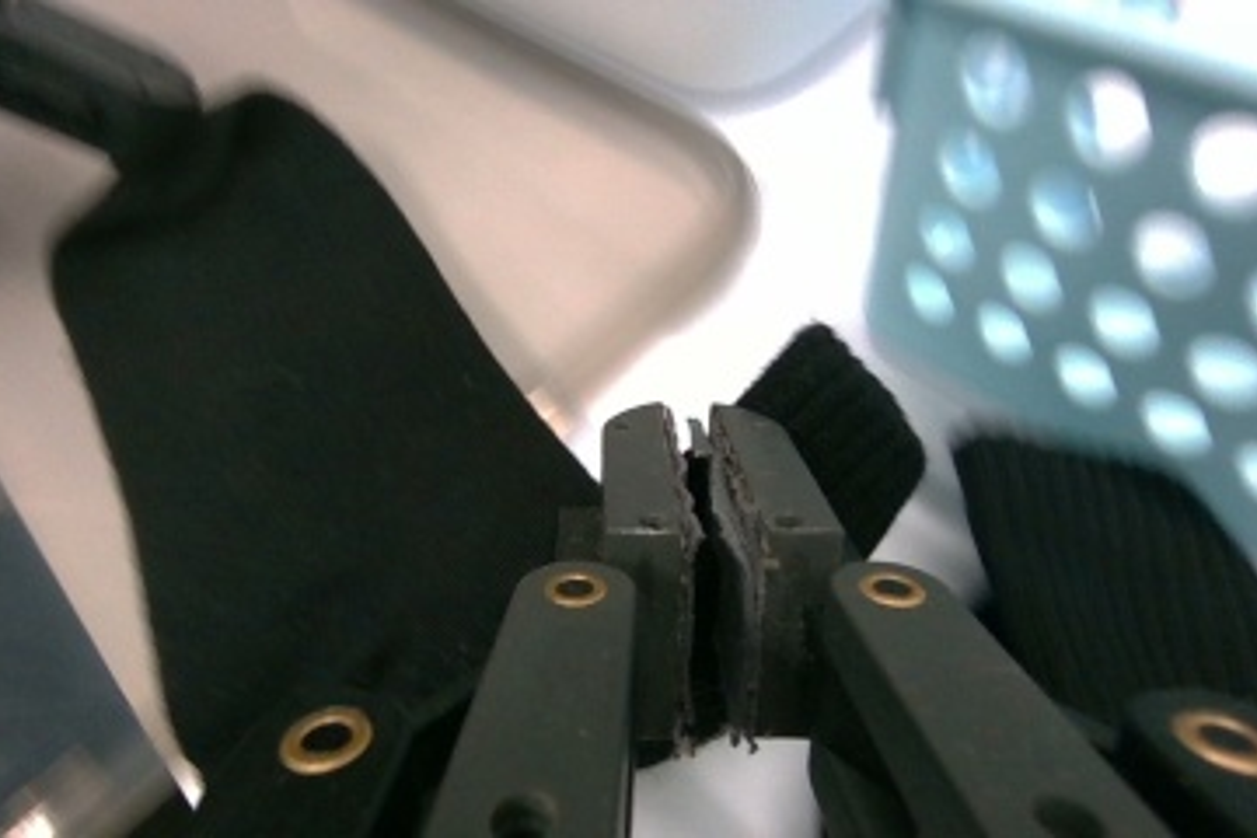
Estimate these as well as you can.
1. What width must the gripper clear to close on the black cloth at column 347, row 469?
83 mm
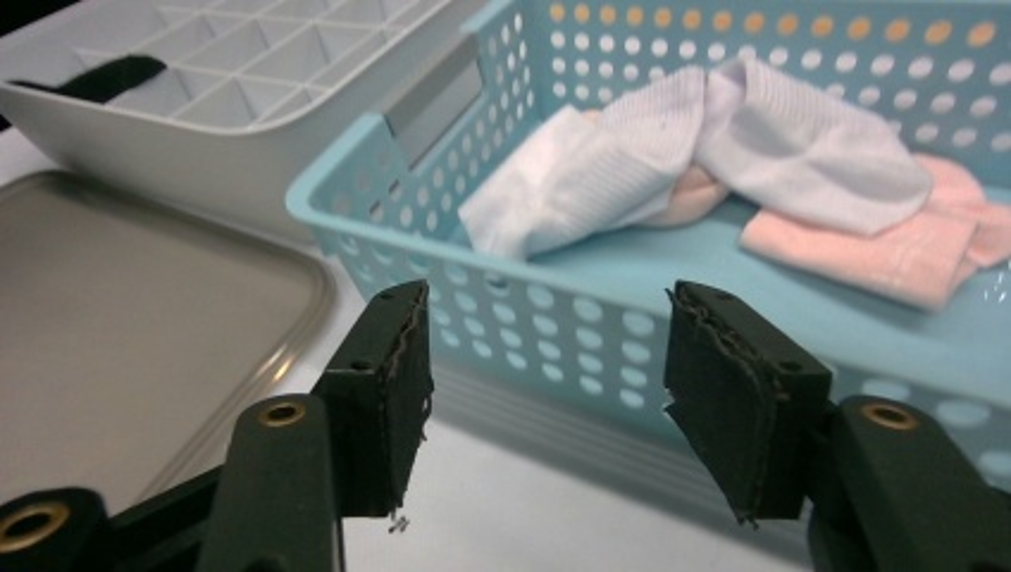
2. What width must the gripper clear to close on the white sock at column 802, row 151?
60 mm
